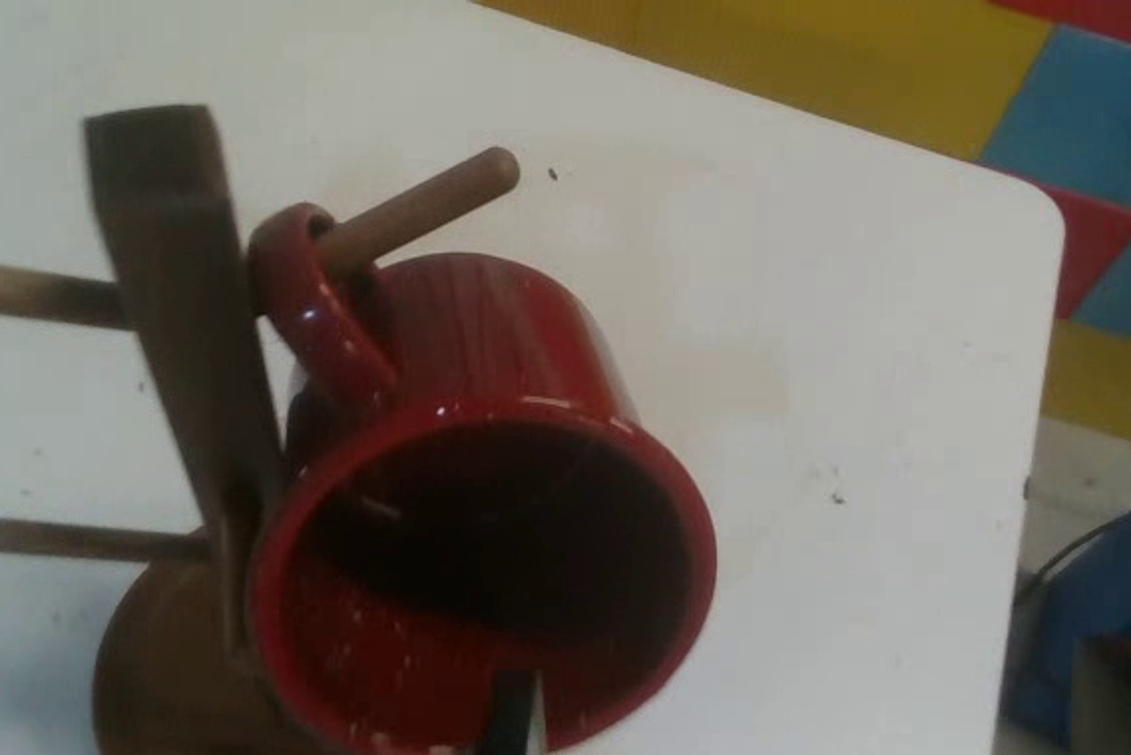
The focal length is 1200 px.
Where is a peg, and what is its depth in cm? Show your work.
Pixel: (417, 210)
Edge pixels: (322, 260), (516, 163)
Span in pixels = √((516 − 322)² + (260 − 163)²) = 217 px
Real span ≈ 4.5 cm
Depth = focal length × real span ÷ span in pixels = 1200 × 4.5 ÷ 217 = 24.9 cm
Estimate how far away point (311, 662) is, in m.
0.28
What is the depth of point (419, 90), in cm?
64.9
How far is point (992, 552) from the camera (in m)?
0.57
